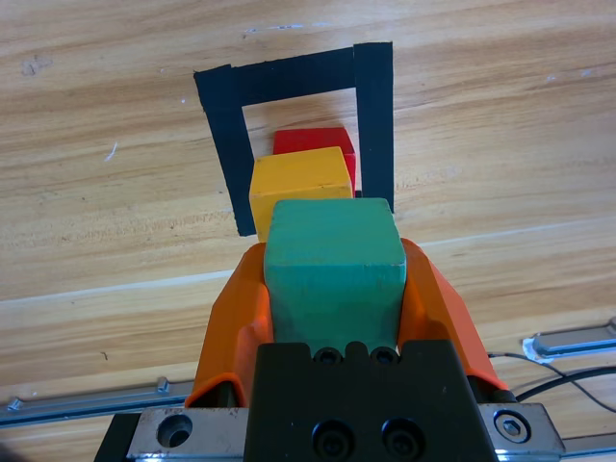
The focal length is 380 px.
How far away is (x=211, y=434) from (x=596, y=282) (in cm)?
32.7

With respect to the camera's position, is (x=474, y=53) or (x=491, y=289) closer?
(x=474, y=53)

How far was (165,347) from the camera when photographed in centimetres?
30.8

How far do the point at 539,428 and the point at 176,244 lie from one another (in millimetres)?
226

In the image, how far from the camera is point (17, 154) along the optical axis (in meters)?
0.213

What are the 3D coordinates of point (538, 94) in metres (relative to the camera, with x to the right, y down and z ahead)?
(0.128, -0.077, 0.208)

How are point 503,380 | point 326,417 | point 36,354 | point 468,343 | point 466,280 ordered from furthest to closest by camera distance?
point 503,380 → point 36,354 → point 466,280 → point 468,343 → point 326,417

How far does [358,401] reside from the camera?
0.222ft

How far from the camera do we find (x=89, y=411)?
329 millimetres

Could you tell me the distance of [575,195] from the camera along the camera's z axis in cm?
24.6

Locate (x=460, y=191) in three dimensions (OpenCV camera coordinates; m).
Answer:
(0.098, -0.027, 0.240)

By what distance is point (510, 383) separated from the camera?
36.0 centimetres

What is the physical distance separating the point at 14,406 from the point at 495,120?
440 mm

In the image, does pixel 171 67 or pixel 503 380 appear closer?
pixel 171 67

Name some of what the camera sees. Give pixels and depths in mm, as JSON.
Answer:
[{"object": "yellow cube", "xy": [300, 186], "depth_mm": 148}]

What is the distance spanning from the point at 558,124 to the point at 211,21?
200 millimetres

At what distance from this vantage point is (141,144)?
0.700 ft

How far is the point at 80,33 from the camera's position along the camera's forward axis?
0.595 ft
